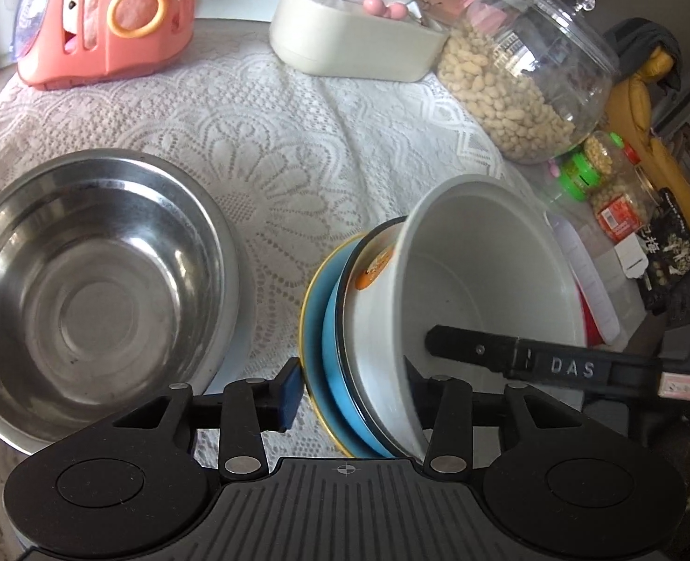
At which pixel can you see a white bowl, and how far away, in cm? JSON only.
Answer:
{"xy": [479, 269], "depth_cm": 17.8}

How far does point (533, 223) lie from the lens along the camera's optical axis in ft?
0.495

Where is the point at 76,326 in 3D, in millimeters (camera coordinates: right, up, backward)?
(-163, -28, -164)

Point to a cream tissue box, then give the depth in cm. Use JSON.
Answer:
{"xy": [352, 36], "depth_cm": 33.4}

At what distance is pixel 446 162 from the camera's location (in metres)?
0.395

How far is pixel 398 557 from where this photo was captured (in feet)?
0.126

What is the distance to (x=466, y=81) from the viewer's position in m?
0.398

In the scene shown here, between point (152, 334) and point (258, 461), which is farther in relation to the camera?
point (152, 334)

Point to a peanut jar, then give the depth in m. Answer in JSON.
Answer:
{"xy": [525, 78], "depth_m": 0.370}

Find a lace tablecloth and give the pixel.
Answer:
(260,147)

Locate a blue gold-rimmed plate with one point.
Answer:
(314, 362)

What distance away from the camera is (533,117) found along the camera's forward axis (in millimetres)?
388

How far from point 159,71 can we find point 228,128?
0.133 metres

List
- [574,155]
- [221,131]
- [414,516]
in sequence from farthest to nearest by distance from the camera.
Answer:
[574,155] > [221,131] > [414,516]

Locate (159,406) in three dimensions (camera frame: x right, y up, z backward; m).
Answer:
(-0.050, -0.034, -0.080)

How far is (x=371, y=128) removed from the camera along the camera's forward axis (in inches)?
14.37

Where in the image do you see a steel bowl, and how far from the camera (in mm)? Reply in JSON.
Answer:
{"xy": [91, 287], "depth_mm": 177}

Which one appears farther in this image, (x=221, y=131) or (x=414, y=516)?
(x=221, y=131)

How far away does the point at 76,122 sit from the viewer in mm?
229

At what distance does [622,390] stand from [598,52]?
1.553ft

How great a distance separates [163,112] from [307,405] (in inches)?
11.31

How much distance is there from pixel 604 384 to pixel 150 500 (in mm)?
159

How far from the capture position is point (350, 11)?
0.304 meters
